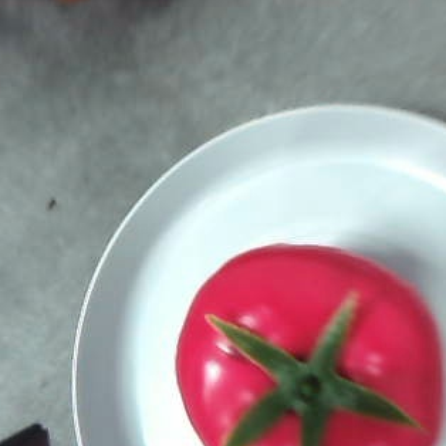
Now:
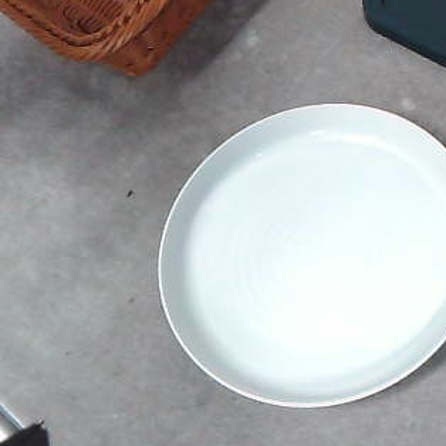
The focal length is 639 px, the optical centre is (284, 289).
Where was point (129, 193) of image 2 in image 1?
[51, 205]
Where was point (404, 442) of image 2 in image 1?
out of view
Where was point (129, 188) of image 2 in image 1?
[52, 195]
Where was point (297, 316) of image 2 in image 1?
out of view
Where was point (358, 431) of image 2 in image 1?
out of view
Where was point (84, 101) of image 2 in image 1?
out of view
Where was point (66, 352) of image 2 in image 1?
out of view
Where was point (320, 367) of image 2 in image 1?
out of view
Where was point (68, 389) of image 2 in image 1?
out of view
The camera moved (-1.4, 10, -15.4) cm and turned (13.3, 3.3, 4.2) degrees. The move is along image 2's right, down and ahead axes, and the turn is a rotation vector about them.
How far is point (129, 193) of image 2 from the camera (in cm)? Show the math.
Same point in image 1: (51, 205)
Lens distortion: small
With the camera's turn undone = (51, 205) rotated by (-13.3, -3.3, -4.2) degrees = (8, 373)
Disparity in y = 373 - 193 = 180 px
Pixels from centre = 373 - 289 = 84 px
Depth = (focal length * move down - pixels from centre * move ahead) / disparity = (639 * 10 - 84 * (-15.4)) / 180 = (6390 - (-1293.6)) / 180 = 7683.6 / 180 = 42.7 cm
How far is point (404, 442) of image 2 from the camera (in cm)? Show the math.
Same point in image 1: out of view, so can't triangulate
Estimated depth ~ 32.9 cm
